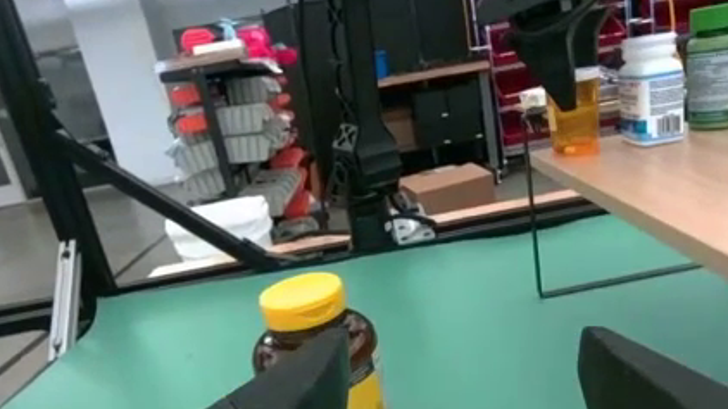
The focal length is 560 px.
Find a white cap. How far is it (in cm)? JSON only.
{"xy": [587, 75], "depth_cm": 43.9}
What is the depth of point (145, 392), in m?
0.493
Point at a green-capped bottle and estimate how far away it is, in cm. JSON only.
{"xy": [721, 61], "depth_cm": 42.4}
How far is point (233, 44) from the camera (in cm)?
252.8
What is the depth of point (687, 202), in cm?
29.4
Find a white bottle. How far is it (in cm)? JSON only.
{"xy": [652, 85], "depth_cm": 40.5}
